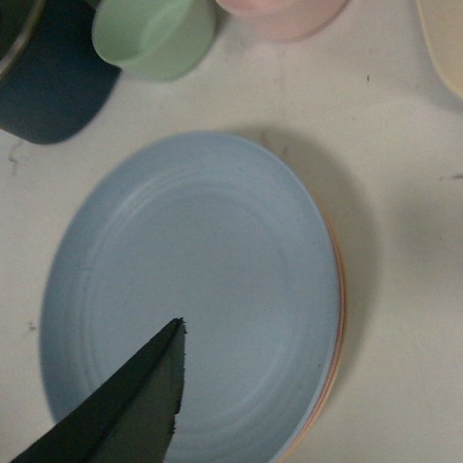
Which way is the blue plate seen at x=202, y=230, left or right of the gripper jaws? Left.
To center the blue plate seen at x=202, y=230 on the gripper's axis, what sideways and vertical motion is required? 6.7 cm left; 7.1 cm down.
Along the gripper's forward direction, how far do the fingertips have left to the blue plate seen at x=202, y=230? 17.4 cm.
